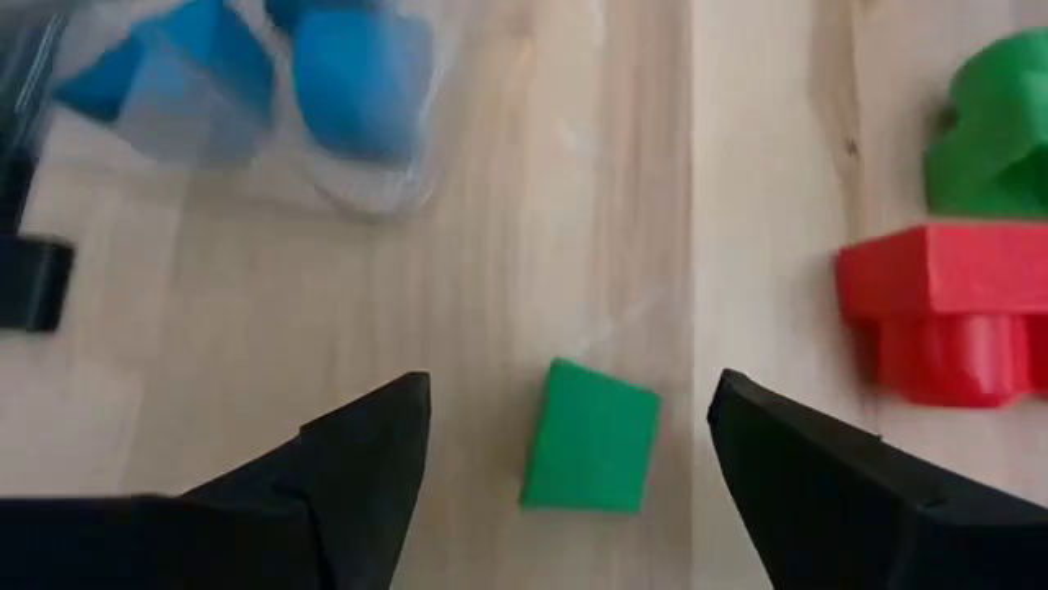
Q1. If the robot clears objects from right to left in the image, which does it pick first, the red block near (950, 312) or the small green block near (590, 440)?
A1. the red block

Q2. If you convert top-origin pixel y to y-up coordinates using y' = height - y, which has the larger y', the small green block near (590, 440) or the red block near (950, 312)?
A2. the red block

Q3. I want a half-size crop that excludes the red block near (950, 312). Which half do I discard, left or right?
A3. right

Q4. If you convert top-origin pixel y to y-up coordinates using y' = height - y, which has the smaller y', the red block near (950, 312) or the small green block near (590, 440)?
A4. the small green block

